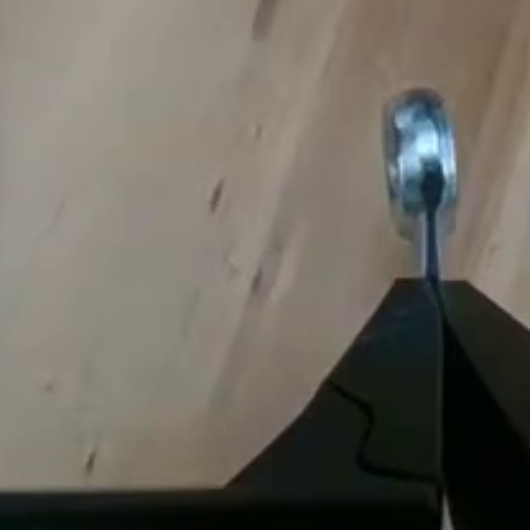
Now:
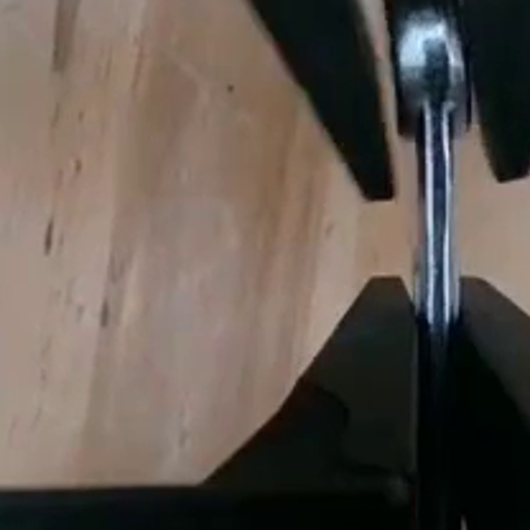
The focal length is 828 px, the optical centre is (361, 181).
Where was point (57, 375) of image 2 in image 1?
[199, 331]
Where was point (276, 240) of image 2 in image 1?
hidden
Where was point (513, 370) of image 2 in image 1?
on the gripper
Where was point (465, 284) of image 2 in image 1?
on the gripper
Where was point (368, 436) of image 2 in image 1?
on the gripper
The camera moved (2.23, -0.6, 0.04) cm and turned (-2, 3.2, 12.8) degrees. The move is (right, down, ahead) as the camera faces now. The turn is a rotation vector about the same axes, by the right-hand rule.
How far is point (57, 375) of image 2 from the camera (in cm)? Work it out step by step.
Match in image 1: (199, 331)
Lens distortion: small
Without the rotation = (199, 331) rotated by (2, -3.2, -12.8) degrees = (186, 340)
Shift in x = 186 − 57 = 129 px
Pixels from centre = 186 − 361 = -175 px
Depth = (focal length × move right − pixels from centre × move ahead) ÷ shift = (828 × 2.23 − (-175) × 0.04) ÷ 129 = (1846.44 − (-7)) ÷ 129 = 1853.44 ÷ 129 = 14.4 cm
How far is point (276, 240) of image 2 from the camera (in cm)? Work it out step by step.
Match in image 1: hidden, so can't triangulate
Depth ≈ 14.9 cm
